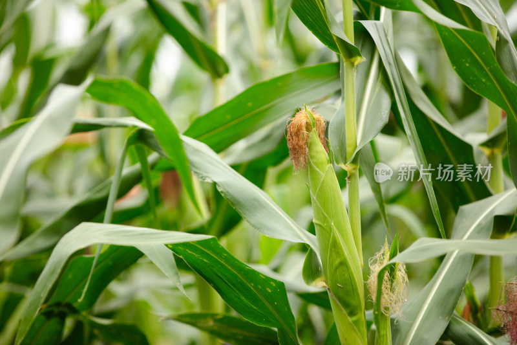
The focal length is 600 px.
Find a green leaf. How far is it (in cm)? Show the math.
Position in the image: (404, 108)
Edge pixels: (373, 21), (444, 236)
Apparent size = sqrt((444 - 373)^2 + (236 - 21)^2) = 226 px
Physical size: about 25.9 cm
Depth = focal length * physical size / apparent size = 600 * 25.9 / 226 = 68.8 cm
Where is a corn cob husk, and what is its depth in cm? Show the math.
Position in the image: (334, 237)
Edge pixels: (307, 111), (357, 344)
Apparent size = sqrt((357 - 307)^2 + (344 - 111)^2) = 238 px
Physical size: about 25.5 cm
Depth = focal length * physical size / apparent size = 600 * 25.5 / 238 = 64.3 cm
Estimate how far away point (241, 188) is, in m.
0.71
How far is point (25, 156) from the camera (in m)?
0.68
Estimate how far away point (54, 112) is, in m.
0.74
